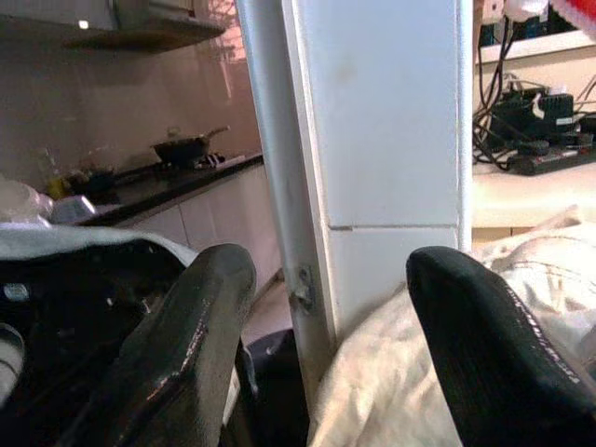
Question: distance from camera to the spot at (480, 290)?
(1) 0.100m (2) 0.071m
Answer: 2

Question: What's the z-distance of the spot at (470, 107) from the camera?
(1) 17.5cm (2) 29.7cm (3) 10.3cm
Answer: 2

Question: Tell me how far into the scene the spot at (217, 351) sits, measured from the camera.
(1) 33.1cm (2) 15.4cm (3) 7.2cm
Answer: 3

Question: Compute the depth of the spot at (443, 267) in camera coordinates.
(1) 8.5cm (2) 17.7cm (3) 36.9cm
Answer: 1

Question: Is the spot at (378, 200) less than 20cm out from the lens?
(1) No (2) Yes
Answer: 1

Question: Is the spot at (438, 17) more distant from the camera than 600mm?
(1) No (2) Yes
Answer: 1

